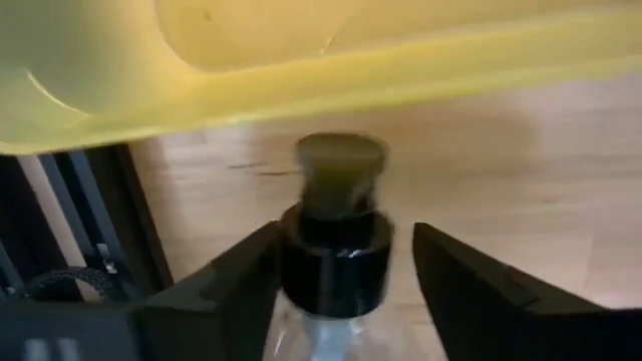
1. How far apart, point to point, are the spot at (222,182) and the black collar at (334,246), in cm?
Just about 6.3 cm.
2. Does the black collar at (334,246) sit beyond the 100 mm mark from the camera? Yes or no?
No.
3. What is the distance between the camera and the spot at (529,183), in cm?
It's roughly 10.9 cm from the lens.
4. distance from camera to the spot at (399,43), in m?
Looks like 0.098 m.
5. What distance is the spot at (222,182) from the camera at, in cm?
About 12.6 cm from the camera.
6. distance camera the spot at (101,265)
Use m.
The spot at (101,265) sits about 0.126 m away.
